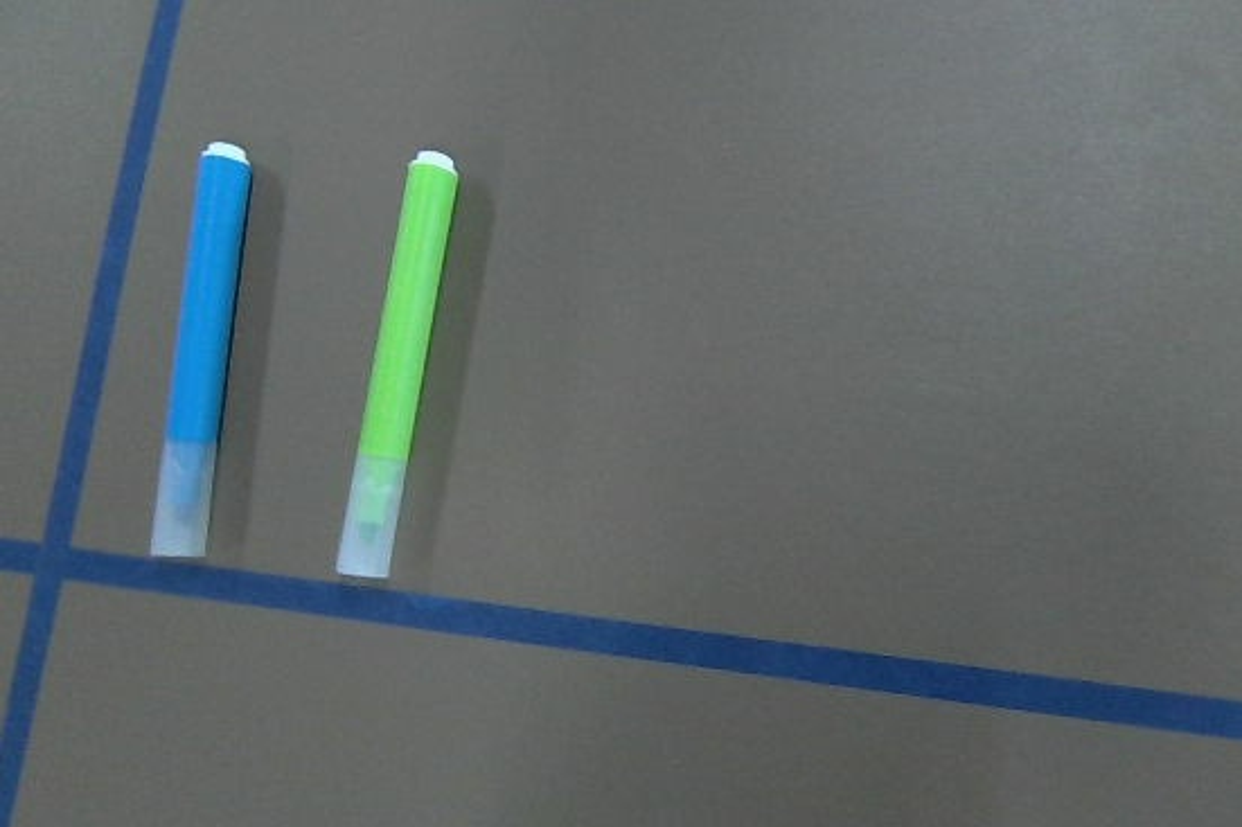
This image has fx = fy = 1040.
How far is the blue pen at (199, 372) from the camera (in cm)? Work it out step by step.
Actual size ≈ 13.3 cm
Opposite edges: (177, 556), (227, 144)
Apparent size = sqrt((227 - 177)^2 + (556 - 144)^2) = 415 px
Distance = focal length * actual size / apparent size = 1040 * 13.3 / 415 = 33.3 cm
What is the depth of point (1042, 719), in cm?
28.4
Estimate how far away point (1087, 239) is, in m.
0.309
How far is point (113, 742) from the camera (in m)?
0.318
